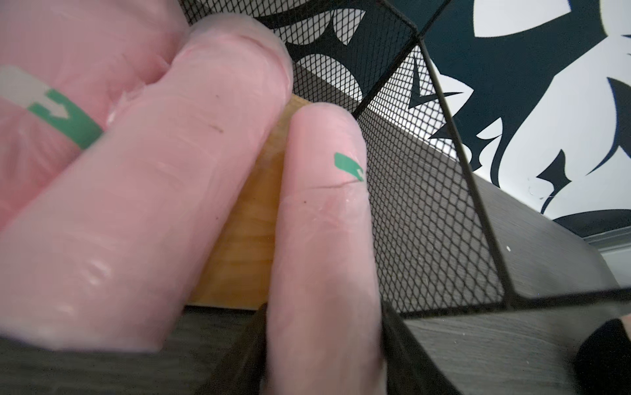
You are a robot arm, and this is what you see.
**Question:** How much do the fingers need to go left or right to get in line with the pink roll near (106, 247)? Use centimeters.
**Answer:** left 5.4 cm

